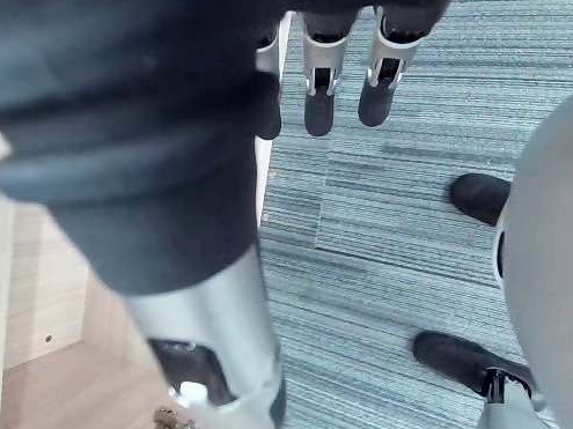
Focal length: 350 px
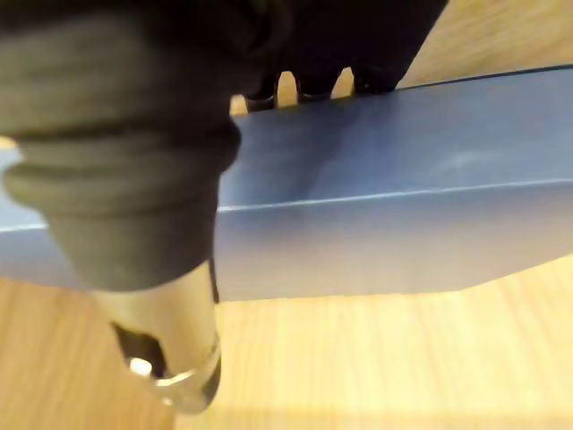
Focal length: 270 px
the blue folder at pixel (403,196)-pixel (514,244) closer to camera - the blue folder at pixel (403,196)
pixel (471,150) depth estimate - 8.7 centimetres
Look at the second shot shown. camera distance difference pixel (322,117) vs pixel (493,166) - 2.4 centimetres
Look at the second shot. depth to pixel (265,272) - 16.4 centimetres
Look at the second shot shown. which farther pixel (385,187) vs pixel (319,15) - pixel (385,187)
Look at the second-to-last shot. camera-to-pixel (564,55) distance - 50.4 centimetres
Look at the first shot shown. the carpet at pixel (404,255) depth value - 59.5 centimetres
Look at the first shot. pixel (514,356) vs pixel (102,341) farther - pixel (102,341)
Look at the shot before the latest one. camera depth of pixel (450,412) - 57.6 centimetres
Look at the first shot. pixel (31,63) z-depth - 4.1 centimetres
